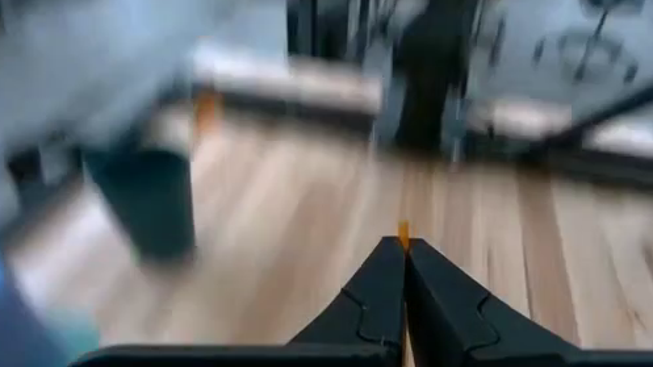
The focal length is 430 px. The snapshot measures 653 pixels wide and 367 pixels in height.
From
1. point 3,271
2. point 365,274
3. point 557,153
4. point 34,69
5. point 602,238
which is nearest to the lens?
point 365,274

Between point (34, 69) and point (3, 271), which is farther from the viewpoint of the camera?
point (34, 69)

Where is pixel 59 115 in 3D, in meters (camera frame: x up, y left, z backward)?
(0.330, 1.287, -2.176)

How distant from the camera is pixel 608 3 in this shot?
2481 mm

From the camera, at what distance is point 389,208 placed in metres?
0.488

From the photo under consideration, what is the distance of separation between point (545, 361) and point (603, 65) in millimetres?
3609

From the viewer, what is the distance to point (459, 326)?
0.062m

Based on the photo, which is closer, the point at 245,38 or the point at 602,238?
the point at 602,238

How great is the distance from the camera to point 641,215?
1.583 ft

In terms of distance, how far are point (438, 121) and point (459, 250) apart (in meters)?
0.180

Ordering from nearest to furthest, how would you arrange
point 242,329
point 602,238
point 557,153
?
point 242,329 < point 602,238 < point 557,153

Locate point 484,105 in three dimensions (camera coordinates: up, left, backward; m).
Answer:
(0.123, -0.250, -0.656)

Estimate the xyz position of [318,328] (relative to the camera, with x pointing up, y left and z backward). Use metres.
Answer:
(-0.021, 0.001, -0.063)

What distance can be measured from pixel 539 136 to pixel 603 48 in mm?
3281

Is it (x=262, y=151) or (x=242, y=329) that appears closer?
(x=242, y=329)

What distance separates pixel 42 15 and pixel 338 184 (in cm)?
351.1

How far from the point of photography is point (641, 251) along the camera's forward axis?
1.435 ft

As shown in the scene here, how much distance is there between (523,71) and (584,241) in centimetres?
267.8

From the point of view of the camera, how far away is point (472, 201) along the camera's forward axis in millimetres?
498

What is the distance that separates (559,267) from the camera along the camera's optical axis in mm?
421

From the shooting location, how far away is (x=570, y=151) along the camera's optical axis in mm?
546

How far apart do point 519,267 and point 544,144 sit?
0.191 metres

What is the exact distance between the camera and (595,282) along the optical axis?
40.6 centimetres
